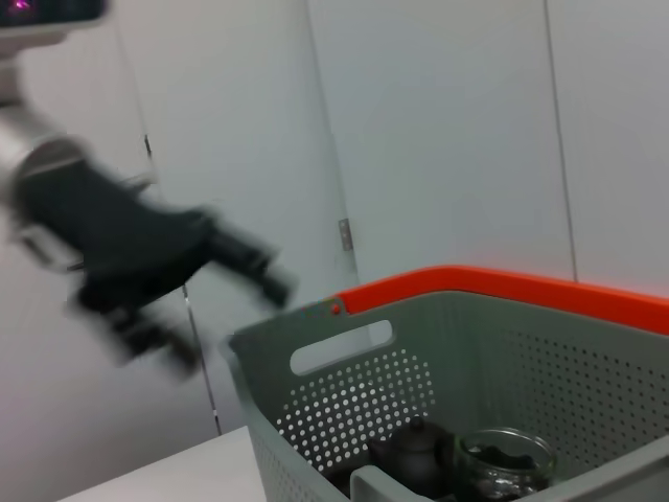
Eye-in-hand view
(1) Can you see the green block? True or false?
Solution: false
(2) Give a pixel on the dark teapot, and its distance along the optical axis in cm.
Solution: (413, 449), 58 centimetres
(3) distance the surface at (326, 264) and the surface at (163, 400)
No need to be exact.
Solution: around 28 centimetres
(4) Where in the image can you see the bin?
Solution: (313, 440)
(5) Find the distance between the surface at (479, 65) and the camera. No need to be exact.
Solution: around 55 centimetres
